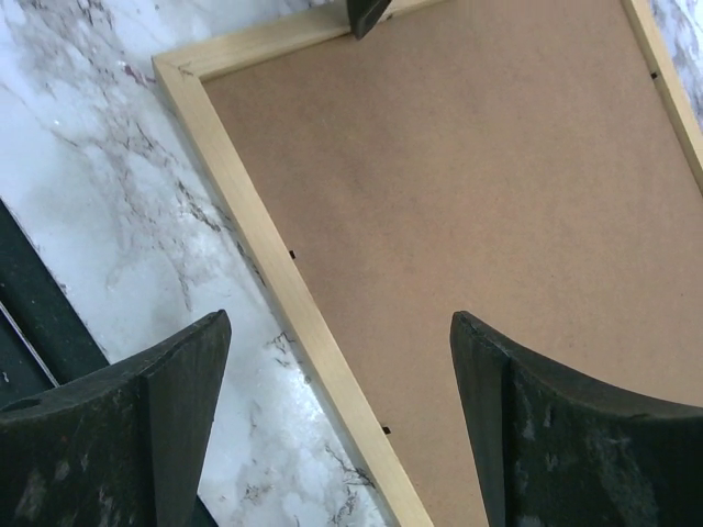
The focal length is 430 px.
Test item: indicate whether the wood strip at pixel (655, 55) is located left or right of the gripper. Right
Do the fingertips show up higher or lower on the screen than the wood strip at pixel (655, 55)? Lower
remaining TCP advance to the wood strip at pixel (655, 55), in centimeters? 23.7 cm
